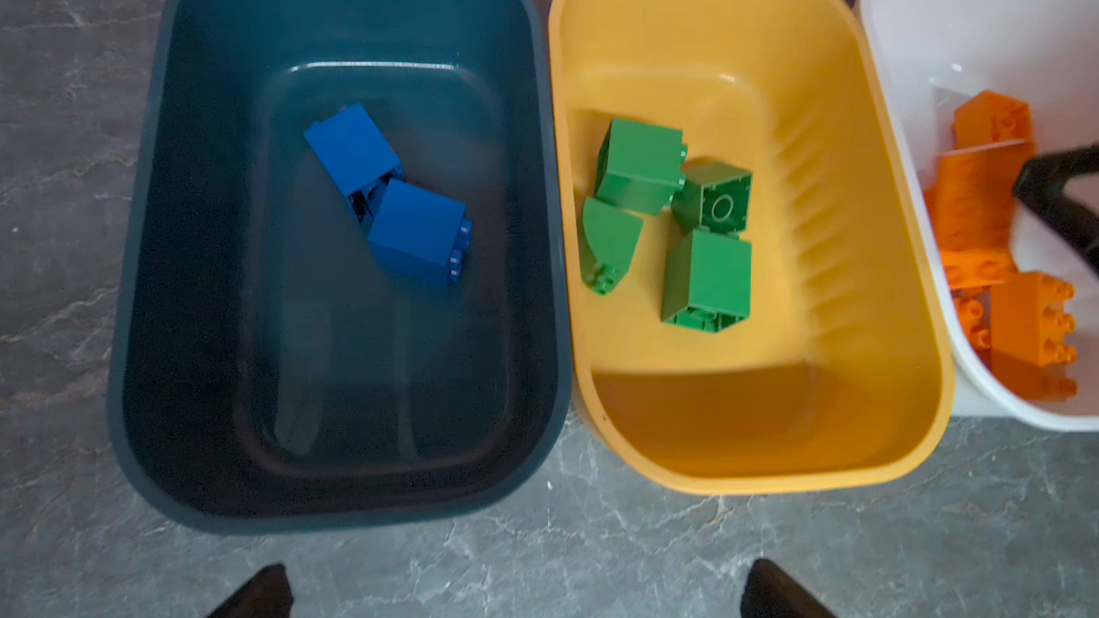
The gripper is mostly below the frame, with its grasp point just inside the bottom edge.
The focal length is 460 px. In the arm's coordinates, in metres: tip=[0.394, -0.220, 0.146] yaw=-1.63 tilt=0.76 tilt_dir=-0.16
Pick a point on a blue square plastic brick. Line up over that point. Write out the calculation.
Blue square plastic brick: at (355, 153)
Spot straight below the gripper: (485, 521)
Offset right in the image ≈ -0.067 m
Offset up in the image ≈ 0.161 m
Image right, in the arm's axes = (cos(yaw), sin(yaw)) = (cos(-1.63), sin(-1.63)) = (-0.059, -0.998)
Image up, in the arm's axes = (-sin(yaw), cos(yaw)) = (0.998, -0.059)
Move = offset right * image right + offset up * image up = -0.067 * (-0.059, -0.998) + 0.161 * (0.998, -0.059) = (0.165, 0.057) m
Target = tip + move = (0.394, -0.220) + (0.165, 0.057) = (0.559, -0.163) m
Distance to move = sqrt(0.165^2 + 0.057^2) = 0.175 m
Lined up before the move (within 0.02 m)? 0.175 >= 0.02, so no
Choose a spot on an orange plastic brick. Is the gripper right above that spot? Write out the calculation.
Orange plastic brick: at (993, 119)
Spot straight below the gripper: (485, 521)
Offset right in the image ≈ 0.309 m
Offset up in the image ≈ 0.214 m
Image right, in the arm's axes = (cos(yaw), sin(yaw)) = (cos(-1.63), sin(-1.63)) = (-0.059, -0.998)
Image up, in the arm's axes = (-sin(yaw), cos(yaw)) = (0.998, -0.059)
Move = offset right * image right + offset up * image up = 0.309 * (-0.059, -0.998) + 0.214 * (0.998, -0.059) = (0.195, -0.321) m
Target = tip + move = (0.394, -0.220) + (0.195, -0.321) = (0.589, -0.541) m
Distance to move = sqrt(0.195^2 + (-0.321)^2) = 0.376 m
Lined up (within 0.02 m)? 0.376 >= 0.02, so no
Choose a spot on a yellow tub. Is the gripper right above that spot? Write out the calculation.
Yellow tub: at (720, 48)
Spot straight below the gripper: (485, 521)
Offset right in the image ≈ 0.137 m
Offset up in the image ≈ 0.250 m
Image right, in the arm's axes = (cos(yaw), sin(yaw)) = (cos(-1.63), sin(-1.63)) = (-0.059, -0.998)
Image up, in the arm's axes = (-sin(yaw), cos(yaw)) = (0.998, -0.059)
Move = offset right * image right + offset up * image up = 0.137 * (-0.059, -0.998) + 0.250 * (0.998, -0.059) = (0.241, -0.151) m
Target = tip + move = (0.394, -0.220) + (0.241, -0.151) = (0.635, -0.371) m
Distance to move = sqrt(0.241^2 + (-0.151)^2) = 0.284 m
Lined up (within 0.02 m)? 0.284 >= 0.02, so no
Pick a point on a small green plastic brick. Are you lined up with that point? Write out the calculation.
Small green plastic brick: at (642, 153)
Spot straight below the gripper: (485, 521)
Offset right in the image ≈ 0.078 m
Offset up in the image ≈ 0.170 m
Image right, in the arm's axes = (cos(yaw), sin(yaw)) = (cos(-1.63), sin(-1.63)) = (-0.059, -0.998)
Image up, in the arm's axes = (-sin(yaw), cos(yaw)) = (0.998, -0.059)
Move = offset right * image right + offset up * image up = 0.078 * (-0.059, -0.998) + 0.170 * (0.998, -0.059) = (0.165, -0.088) m
Target = tip + move = (0.394, -0.220) + (0.165, -0.088) = (0.559, -0.308) m
Distance to move = sqrt(0.165^2 + (-0.088)^2) = 0.187 m
Lined up (within 0.02 m)? 0.187 >= 0.02, so no
